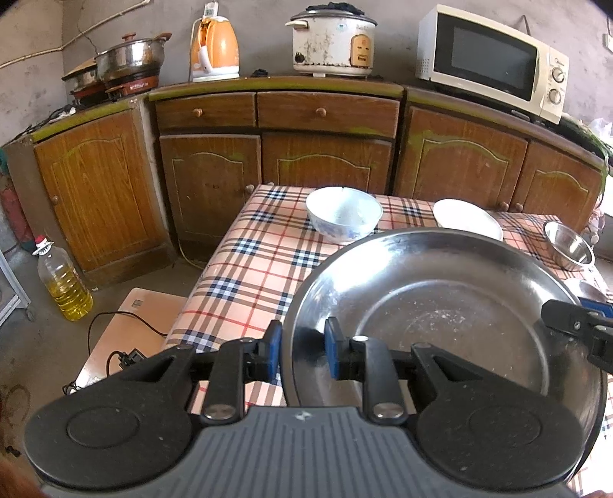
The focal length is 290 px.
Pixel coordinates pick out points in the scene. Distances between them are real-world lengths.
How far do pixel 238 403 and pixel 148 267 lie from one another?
1187mm

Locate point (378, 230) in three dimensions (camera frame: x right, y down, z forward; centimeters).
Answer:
(14.3, -6.1, 54.4)

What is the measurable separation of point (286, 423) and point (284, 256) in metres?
0.42

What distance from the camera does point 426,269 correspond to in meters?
0.21

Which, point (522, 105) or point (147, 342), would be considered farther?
point (522, 105)

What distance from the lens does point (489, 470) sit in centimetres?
3.5

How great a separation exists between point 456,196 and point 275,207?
21.39 inches

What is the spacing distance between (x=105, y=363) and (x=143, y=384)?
0.51m

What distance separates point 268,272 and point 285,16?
44.69 inches

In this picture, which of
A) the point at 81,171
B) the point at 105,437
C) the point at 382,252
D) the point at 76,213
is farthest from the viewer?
the point at 76,213

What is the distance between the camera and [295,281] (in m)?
0.43

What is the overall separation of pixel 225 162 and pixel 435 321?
2.675 feet

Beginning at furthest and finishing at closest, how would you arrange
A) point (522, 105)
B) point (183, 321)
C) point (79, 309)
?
1. point (79, 309)
2. point (522, 105)
3. point (183, 321)

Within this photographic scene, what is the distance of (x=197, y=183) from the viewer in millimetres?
900

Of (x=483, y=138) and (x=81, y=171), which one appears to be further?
(x=81, y=171)

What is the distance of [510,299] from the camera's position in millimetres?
179

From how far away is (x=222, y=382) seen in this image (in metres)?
0.07

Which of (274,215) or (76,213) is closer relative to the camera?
(274,215)

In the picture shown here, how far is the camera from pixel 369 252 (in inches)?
7.96

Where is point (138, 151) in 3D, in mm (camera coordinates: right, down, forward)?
(-566, -374, 798)

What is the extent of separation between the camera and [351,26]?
2.073 ft

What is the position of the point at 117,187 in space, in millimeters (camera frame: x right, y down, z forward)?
(-657, -258, 819)

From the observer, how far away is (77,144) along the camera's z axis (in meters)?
0.65
